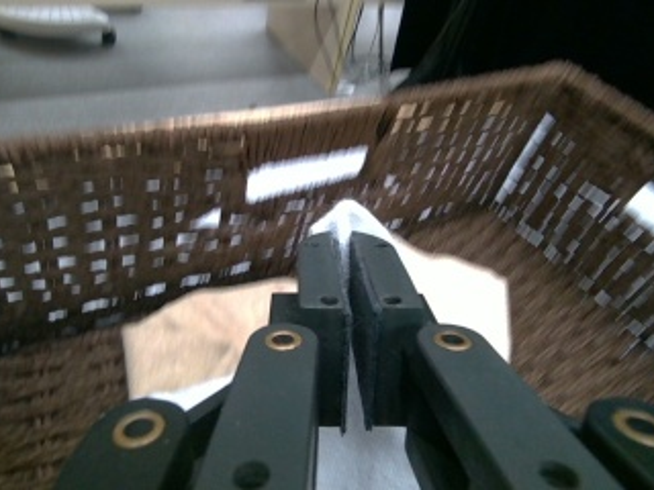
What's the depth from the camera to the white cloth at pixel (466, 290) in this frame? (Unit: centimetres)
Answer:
approx. 28.2 centimetres
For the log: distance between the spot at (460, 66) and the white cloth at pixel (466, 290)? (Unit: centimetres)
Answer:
approx. 134.9 centimetres
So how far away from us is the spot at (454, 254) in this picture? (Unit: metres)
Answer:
approx. 0.326 metres
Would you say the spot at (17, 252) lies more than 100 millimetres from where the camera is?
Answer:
yes
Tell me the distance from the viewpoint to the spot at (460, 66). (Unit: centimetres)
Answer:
approx. 144.2 centimetres
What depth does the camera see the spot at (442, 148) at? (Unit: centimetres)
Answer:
approx. 28.7 centimetres
